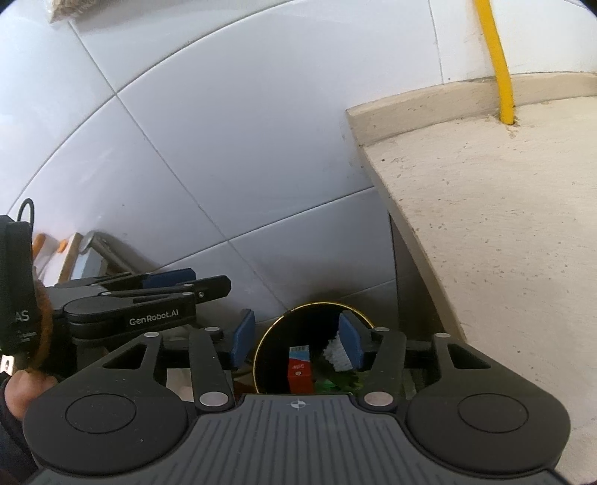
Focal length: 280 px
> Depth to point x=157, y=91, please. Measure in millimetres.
215 mm, roughly.
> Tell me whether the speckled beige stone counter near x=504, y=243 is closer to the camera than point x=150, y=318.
no
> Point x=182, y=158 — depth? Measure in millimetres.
Looks like 280 mm.
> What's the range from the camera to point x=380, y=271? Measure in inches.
It's about 19.3 in away.
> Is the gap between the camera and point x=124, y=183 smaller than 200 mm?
no
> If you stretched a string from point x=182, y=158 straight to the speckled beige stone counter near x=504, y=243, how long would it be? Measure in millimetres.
About 318 mm apart.
